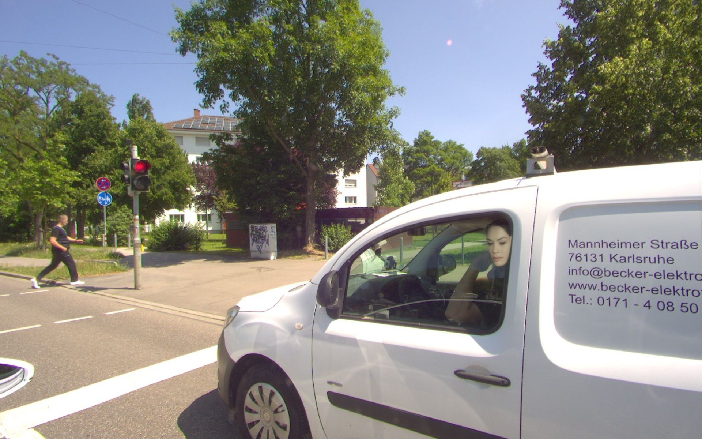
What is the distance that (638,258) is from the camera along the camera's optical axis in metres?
1.37

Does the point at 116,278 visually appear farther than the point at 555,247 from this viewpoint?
Yes

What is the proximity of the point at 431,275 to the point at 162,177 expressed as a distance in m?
30.7

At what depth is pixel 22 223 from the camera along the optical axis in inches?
1332

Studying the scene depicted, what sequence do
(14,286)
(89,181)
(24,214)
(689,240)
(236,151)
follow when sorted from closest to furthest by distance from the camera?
(689,240), (14,286), (236,151), (24,214), (89,181)

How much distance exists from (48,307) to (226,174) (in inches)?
425

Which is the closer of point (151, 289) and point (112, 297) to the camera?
point (112, 297)

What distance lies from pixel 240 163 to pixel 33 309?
990 centimetres

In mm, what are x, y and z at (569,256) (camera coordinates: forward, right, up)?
(1495, 908, -122)

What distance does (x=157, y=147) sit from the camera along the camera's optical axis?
31.2m

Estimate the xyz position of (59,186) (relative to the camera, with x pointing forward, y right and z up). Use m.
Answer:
(18.41, -14.97, 1.96)

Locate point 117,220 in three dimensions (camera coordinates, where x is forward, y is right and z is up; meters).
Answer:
(25.54, -16.63, 0.42)

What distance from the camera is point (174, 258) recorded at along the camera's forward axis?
15244 mm

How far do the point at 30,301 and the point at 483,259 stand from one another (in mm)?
9310

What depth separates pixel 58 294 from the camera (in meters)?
8.26

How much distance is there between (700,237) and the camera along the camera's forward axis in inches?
51.6

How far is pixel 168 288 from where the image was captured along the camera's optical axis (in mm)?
8597

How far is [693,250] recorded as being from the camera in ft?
4.25

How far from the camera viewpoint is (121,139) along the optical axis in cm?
2964

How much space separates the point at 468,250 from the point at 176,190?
104ft

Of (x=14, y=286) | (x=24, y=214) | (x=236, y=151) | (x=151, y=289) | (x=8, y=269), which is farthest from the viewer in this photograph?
(x=24, y=214)

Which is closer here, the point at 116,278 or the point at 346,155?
the point at 116,278

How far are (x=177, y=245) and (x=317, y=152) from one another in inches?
398
